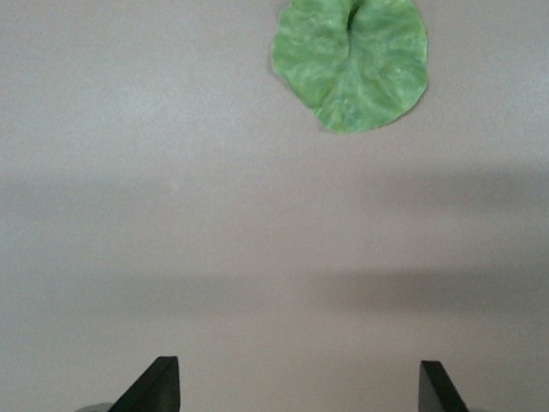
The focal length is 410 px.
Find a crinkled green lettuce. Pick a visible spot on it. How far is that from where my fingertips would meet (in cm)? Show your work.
Where the fingertips would meet: pixel (300, 380), depth ≈ 16.4 cm
Crinkled green lettuce: pixel (349, 50), depth ≈ 29.0 cm
Ahead = object depth - fingertip depth = 29.0 - 16.4 = 12.6 cm
Right of the fingertips ≈ 2.7 cm
Down from the fingertips ≈ -18.7 cm
Total distance = √(ahead² + right² + down²) = √(12.6² + 2.7² + (-18.7)²) = 22.7 cm
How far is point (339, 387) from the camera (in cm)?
34.9
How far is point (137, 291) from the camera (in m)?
0.34
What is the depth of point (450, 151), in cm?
30.6
